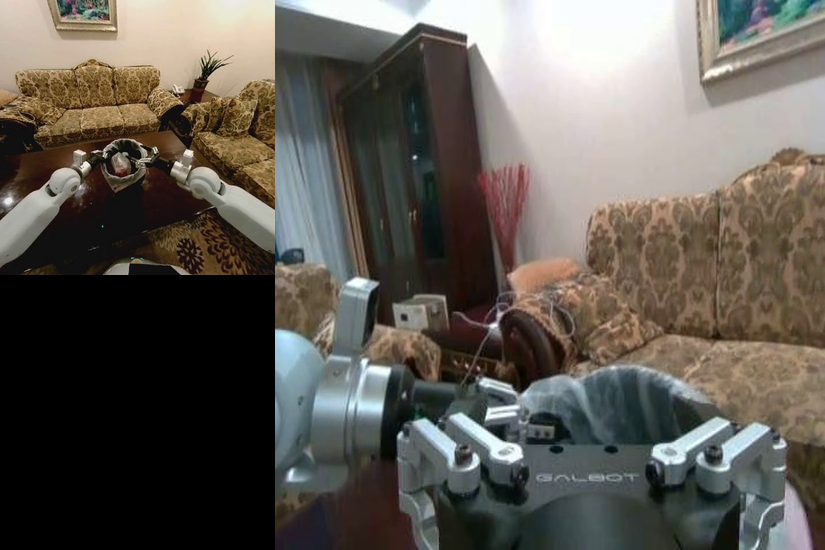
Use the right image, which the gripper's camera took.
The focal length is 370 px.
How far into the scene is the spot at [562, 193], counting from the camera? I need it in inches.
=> Roughly 105.9 inches
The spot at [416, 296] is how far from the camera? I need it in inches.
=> Roughly 120.1 inches
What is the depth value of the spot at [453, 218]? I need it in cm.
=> Roughly 294.7 centimeters
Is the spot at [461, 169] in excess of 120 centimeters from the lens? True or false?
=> True
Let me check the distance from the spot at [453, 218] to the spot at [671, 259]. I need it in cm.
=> Roughly 176.8 centimeters
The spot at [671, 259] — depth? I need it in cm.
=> Roughly 187.8 centimeters
